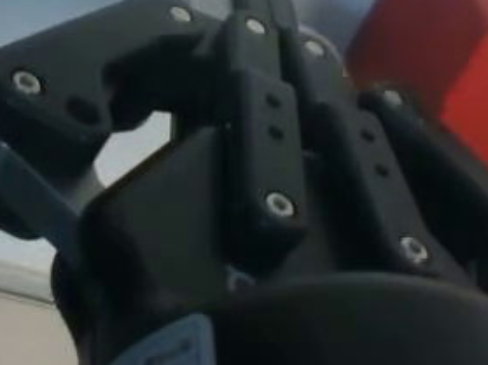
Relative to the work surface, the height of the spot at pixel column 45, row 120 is 0.116 meters.
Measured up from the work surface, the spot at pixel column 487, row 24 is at 0.053 meters.
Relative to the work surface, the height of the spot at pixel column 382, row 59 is 0.024 meters.
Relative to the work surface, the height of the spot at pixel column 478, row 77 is 0.056 meters.
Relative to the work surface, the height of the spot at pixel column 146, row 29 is 0.083 meters.
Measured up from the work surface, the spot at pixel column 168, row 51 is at 0.084 meters.
